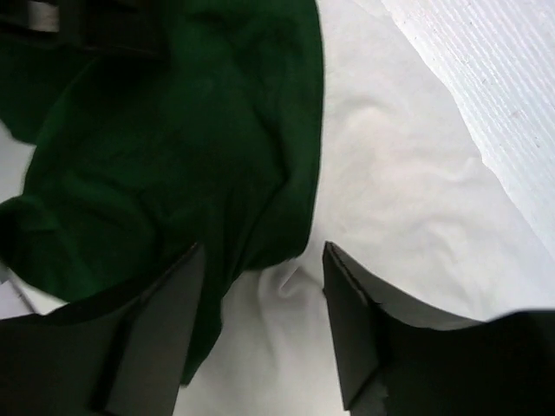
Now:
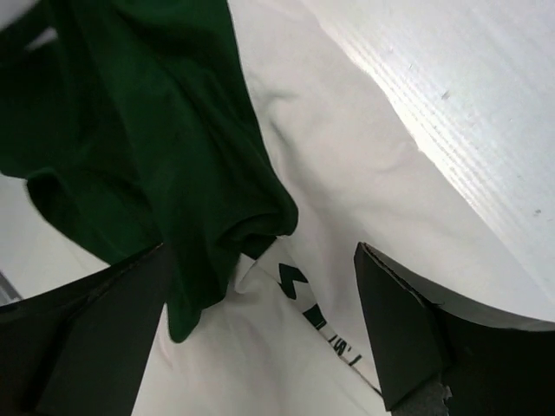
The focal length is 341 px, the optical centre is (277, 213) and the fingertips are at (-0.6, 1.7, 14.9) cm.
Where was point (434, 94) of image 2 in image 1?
[504, 112]
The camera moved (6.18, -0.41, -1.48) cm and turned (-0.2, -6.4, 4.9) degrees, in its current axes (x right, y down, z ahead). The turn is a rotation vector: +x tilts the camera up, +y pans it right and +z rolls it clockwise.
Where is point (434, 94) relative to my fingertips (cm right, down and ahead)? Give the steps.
Match in image 1: (504, 112)
Lens distortion: small
With the camera's turn undone = (504, 112) rotated by (0.2, 6.4, -4.9) degrees = (553, 80)
Shift in x = 553 - 434 = 119 px
Pixels from centre = 553 - 277 = 276 px
Depth = (focal length × move right - pixels from centre × move ahead) / shift = (341 × 6.18 - 276 × (-1.48)) / 119 = (2107.38 - (-408.48)) / 119 = 2515.86 / 119 = 21.1 cm
Right of the camera = (x - centre x) × depth / focal length = (434 - 277) × 21.1 / 341 = 9.7 cm
Down from the camera = (y - centre y) × depth / focal length = (94 - 213) × 21.1 / 341 = -7.4 cm
From the fingertips = (right, down, depth) - fingertips = (9.7, -7.4, 21.1) - (-0.6, 1.7, 14.9) = (10.3, -9.1, 6.2) cm
Between the fingers? no
